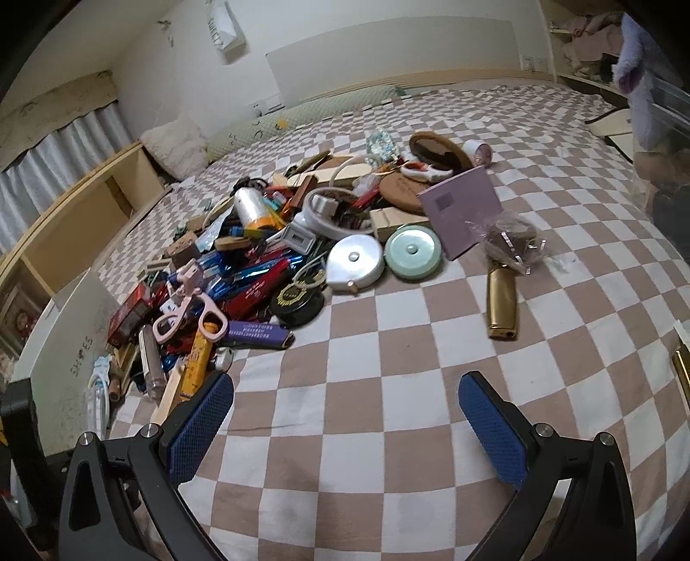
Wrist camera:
point 432,181 depth estimate (centimeters): 25.5
point 559,253 range from camera (centimeters): 18.5
depth reading for point 244,350 (centimeters): 23.2
